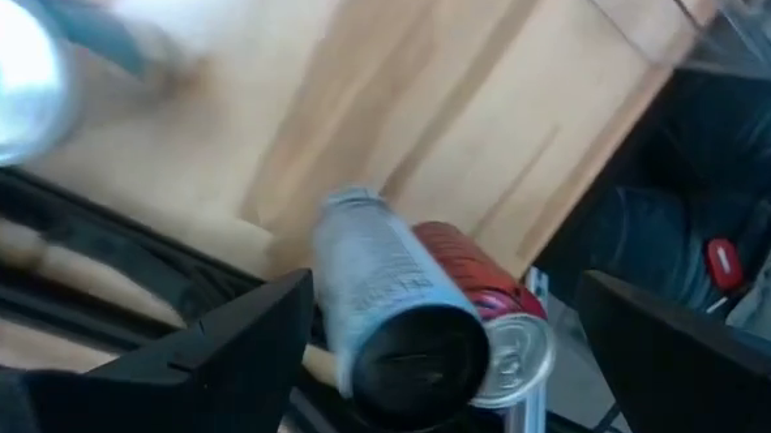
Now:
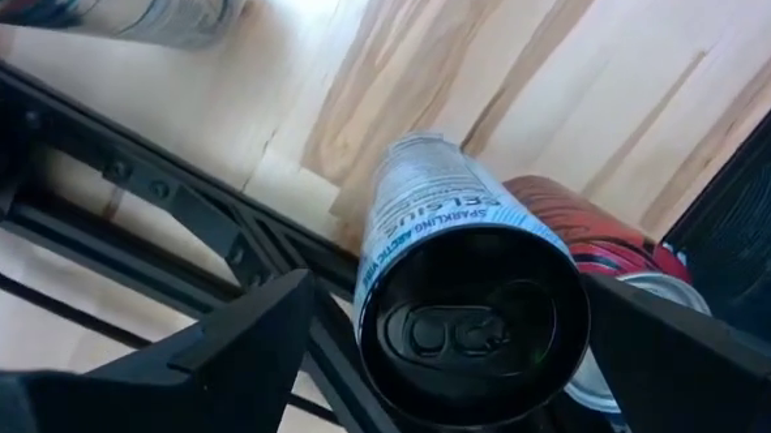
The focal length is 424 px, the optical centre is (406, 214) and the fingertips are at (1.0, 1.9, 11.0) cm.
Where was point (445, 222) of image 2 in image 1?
[402, 303]
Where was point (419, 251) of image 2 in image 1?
[386, 325]
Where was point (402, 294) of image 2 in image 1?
[375, 352]
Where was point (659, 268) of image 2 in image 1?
[525, 310]
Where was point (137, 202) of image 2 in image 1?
[71, 256]
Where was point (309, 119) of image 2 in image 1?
[246, 174]
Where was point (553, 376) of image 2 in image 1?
[464, 396]
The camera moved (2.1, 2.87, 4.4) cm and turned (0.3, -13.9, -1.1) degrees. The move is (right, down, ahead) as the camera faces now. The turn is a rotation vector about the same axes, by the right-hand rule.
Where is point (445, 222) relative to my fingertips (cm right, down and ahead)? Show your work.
Same point in image 1: (402, 303)
Lens distortion: small
With the camera's turn undone = (402, 303) rotated by (-0.3, 13.9, 1.1) degrees = (505, 309)
Disparity in y = 309 - 222 = 87 px
Pixels from centre = 309 - 214 = 95 px
Depth = (focal length * move down - pixels from centre * move ahead) / disparity = (424 * 2.87 - 95 * 4.4) / 87 = (1216.88 - 418) / 87 = 798.88 / 87 = 9.2 cm
Right of the camera = (x - centre x) * depth / focal length = (445 - 406) * 9.2 / 424 = 0.8 cm
Down from the camera = (y - centre y) * depth / focal length = (222 - 214) * 9.2 / 424 = 0.2 cm
Offset = (right, down, depth) - fingertips = (0.8, 0.2, 9.2) - (1.0, 1.9, 11.0) = (-0.2, -1.7, -1.8) cm
Between the fingers? no
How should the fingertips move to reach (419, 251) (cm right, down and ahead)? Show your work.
Same point in image 1: (386, 325)
Lens distortion: small
With the camera's turn undone = (386, 325) rotated by (-0.3, 13.9, 1.1) degrees = (488, 330)
Disparity in y = 330 - 251 = 79 px
Pixels from centre = 330 - 214 = 116 px
Depth = (focal length * move down - pixels from centre * move ahead) / disparity = (424 * 2.87 - 116 * 4.4) / 79 = (1216.88 - 510.4) / 79 = 706.48 / 79 = 8.9 cm
Right of the camera = (x - centre x) * depth / focal length = (419 - 406) * 8.9 / 424 = 0.3 cm
Down from the camera = (y - centre y) * depth / focal length = (251 - 214) * 8.9 / 424 = 0.8 cm
Offset = (right, down, depth) - fingertips = (0.3, 0.8, 8.9) - (1.0, 1.9, 11.0) = (-0.7, -1.1, -2.1) cm
Between the fingers? maybe
